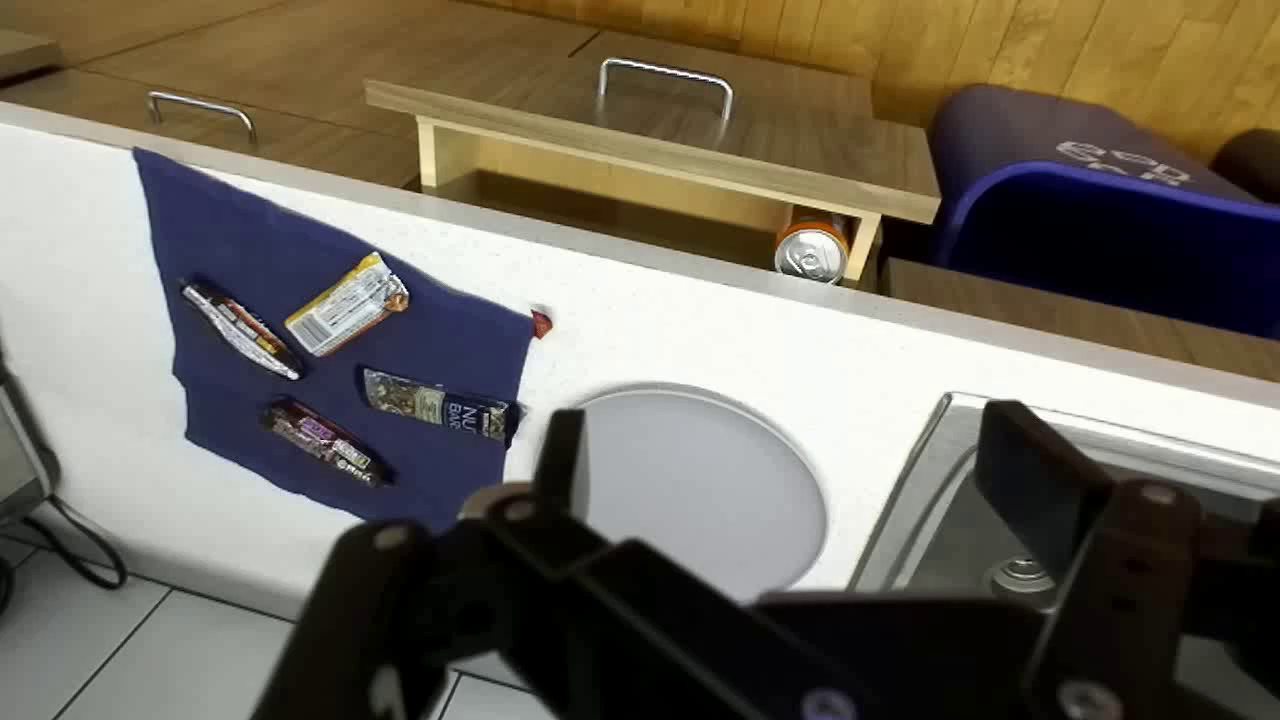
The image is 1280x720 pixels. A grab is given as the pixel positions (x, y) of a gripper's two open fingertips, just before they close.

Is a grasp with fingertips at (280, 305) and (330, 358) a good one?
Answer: No

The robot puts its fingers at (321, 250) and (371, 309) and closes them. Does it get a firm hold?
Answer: No

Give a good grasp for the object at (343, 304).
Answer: [[324, 274], [379, 332]]

